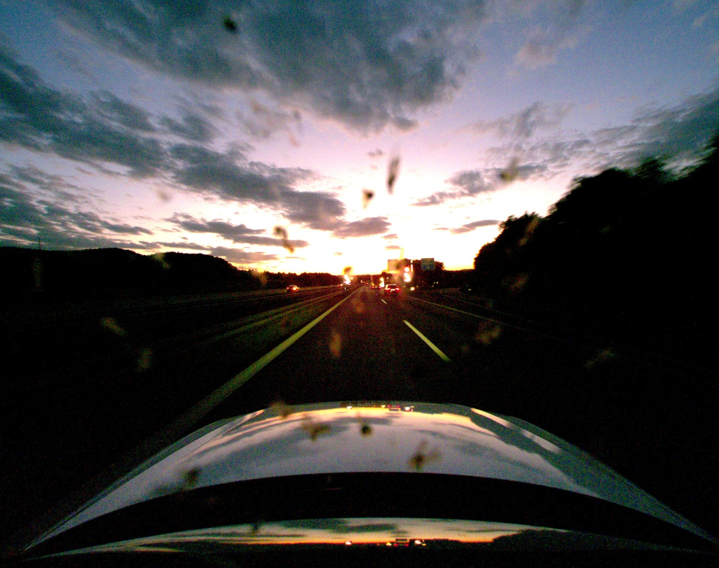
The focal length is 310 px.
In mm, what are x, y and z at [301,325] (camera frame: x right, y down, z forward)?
(-2150, 1523, 11687)

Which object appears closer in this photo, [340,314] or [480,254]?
[340,314]

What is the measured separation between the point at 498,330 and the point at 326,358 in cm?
594

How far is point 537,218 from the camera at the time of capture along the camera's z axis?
49.7 m

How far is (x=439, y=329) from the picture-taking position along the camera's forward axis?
10.2 m

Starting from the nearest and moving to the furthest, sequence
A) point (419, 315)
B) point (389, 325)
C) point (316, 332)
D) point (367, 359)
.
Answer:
1. point (367, 359)
2. point (316, 332)
3. point (389, 325)
4. point (419, 315)

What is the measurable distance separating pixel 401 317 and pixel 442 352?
714 centimetres

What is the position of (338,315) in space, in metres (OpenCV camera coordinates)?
(-1.01, 1.50, 15.11)

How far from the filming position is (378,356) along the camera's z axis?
6511mm

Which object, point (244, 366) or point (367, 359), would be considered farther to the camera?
point (367, 359)

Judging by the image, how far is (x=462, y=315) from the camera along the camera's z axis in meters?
14.5

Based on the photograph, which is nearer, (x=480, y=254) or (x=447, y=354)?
(x=447, y=354)

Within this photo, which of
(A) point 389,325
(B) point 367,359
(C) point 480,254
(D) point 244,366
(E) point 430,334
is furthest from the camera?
(C) point 480,254

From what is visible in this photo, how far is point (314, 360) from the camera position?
627 centimetres

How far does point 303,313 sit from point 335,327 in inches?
170

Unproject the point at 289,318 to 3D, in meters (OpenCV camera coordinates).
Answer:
(-2.91, 1.43, 13.08)

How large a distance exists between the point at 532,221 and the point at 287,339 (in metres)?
52.4

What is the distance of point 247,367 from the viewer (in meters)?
5.82

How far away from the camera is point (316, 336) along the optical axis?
9.39m

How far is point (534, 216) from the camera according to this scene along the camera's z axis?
4939cm

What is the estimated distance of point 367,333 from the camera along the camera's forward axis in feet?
31.6

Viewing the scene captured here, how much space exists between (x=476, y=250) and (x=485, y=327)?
64.2 metres

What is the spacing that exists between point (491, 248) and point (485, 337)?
213ft
